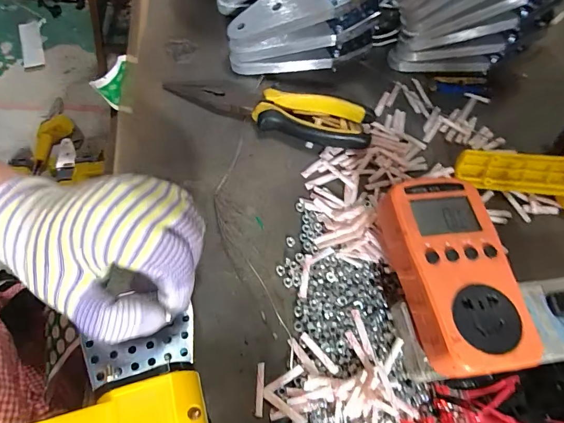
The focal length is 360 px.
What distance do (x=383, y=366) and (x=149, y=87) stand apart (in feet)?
1.012

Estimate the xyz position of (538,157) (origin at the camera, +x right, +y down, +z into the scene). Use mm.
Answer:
(222, -47, 323)

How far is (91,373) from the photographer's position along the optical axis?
0.212m

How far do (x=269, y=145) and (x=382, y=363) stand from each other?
20.0 centimetres

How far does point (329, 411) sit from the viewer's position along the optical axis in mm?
241

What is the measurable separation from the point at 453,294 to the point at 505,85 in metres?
0.283

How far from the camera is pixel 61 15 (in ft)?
4.302

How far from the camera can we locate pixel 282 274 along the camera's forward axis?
0.281 metres

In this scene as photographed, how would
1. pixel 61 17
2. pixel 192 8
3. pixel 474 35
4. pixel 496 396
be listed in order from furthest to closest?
pixel 61 17, pixel 192 8, pixel 474 35, pixel 496 396

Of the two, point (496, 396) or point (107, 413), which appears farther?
point (496, 396)

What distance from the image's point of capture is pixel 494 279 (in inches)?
9.19

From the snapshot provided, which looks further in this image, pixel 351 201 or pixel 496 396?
pixel 351 201

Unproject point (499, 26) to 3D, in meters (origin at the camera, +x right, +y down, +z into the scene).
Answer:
(0.198, -0.169, 0.338)

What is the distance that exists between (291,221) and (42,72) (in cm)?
136.9

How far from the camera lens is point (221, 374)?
25.0 centimetres

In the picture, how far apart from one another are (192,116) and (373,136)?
16.8 cm

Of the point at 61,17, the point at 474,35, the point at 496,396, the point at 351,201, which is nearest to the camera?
the point at 496,396

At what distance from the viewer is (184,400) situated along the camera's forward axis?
199 millimetres

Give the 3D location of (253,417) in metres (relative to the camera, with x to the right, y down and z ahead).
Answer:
(-0.020, 0.139, 0.241)

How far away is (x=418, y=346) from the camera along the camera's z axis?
0.242m

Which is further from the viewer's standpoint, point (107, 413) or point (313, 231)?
point (313, 231)

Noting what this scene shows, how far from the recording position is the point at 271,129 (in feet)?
1.071

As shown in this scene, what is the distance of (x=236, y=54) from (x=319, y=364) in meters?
0.280
